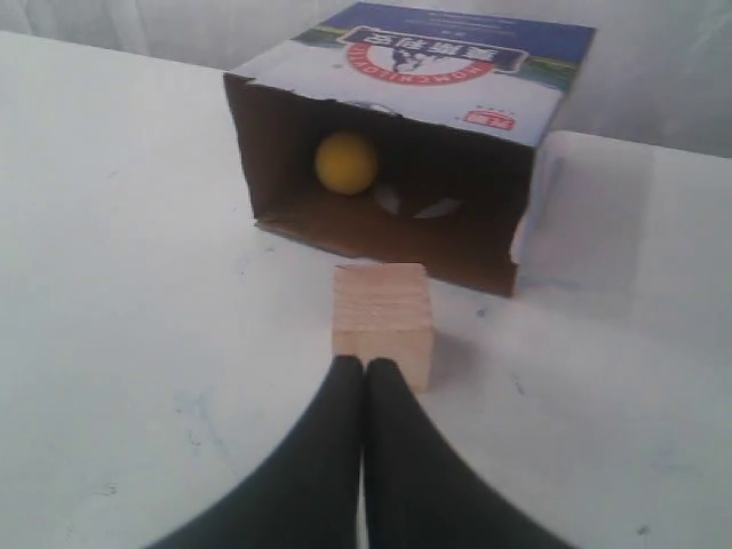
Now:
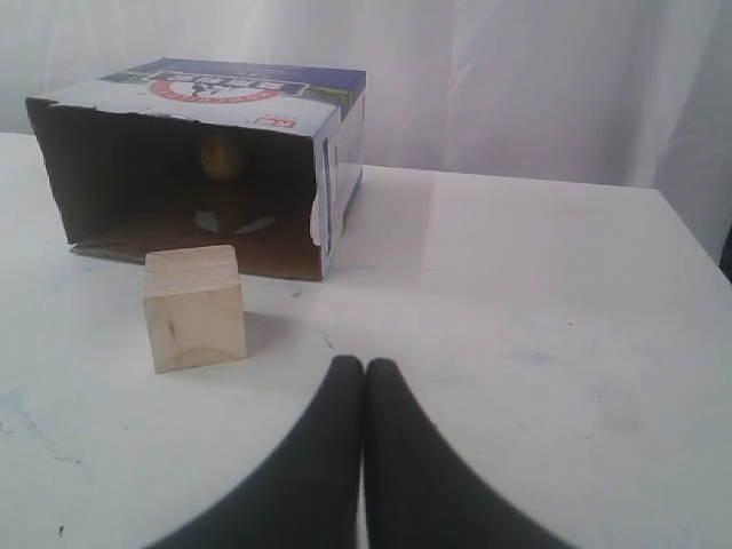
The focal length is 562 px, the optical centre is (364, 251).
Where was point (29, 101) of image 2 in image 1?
[226, 76]
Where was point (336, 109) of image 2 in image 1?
[562, 97]
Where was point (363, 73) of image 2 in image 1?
[591, 32]
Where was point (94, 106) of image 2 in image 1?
[292, 89]
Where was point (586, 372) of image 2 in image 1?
out of view
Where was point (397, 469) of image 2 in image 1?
on the gripper
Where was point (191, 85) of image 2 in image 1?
[390, 52]
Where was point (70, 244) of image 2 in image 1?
[255, 218]
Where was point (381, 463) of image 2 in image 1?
on the gripper
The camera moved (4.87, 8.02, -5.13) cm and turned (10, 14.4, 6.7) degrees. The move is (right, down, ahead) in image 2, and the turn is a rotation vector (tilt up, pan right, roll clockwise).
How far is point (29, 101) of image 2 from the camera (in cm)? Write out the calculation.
In image 1: (226, 76)
Lens distortion: small
With the camera's turn undone = (226, 76) rotated by (-10, -14.4, -6.7) degrees = (56, 194)
Disparity in y = 194 − 101 = 93 px
Pixels from centre = 194 − 251 = -57 px
Depth = (focal length × move down − pixels from centre × move ahead) / disparity = (562 × 8.02 − (-57) × (-5.13)) / 93 = (4507.24 − 292.41) / 93 = 4214.83 / 93 = 45.3 cm
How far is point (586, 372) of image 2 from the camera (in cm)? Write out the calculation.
In image 1: out of view, so can't triangulate
Estimated depth ≈ 40.1 cm
